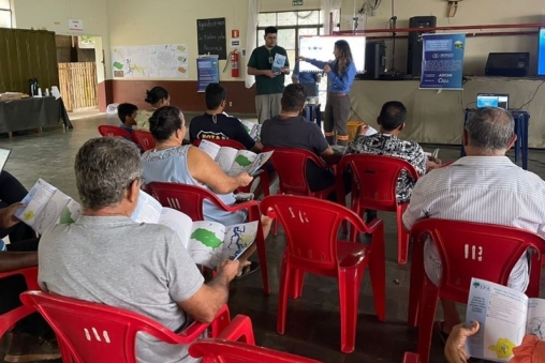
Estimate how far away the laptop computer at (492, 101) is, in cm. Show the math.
Edges: (476, 100), (508, 101)
Actual span ≈ 39.1 cm
Apparent span = √((508 − 476)² + (101 − 100)²) = 32 px
Focal length ≈ 470 px
Depth = focal length × actual span / apparent span = 470 × 39.1 / 32 = 574.3 cm
